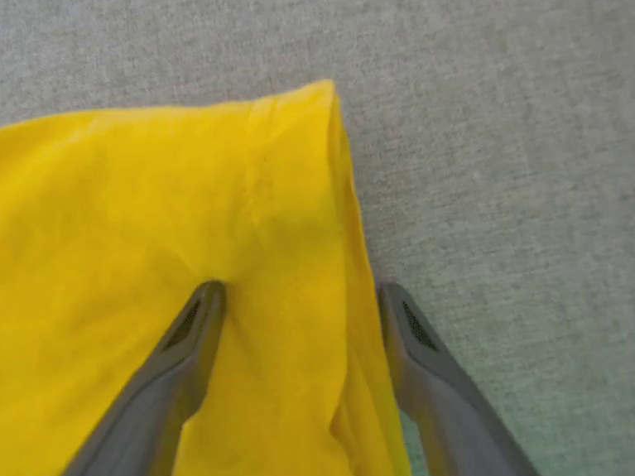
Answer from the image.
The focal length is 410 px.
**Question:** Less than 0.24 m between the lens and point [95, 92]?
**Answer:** Yes

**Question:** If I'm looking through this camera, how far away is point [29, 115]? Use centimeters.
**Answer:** Approximately 11.4 cm

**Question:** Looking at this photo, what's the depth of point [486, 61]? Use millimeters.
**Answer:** Approximately 108 mm

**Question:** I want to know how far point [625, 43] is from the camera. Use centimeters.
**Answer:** Approximately 10.8 cm

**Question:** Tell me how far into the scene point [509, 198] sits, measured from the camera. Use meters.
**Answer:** Approximately 0.101 m

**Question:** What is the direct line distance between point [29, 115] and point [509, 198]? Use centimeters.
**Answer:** Approximately 13.4 cm

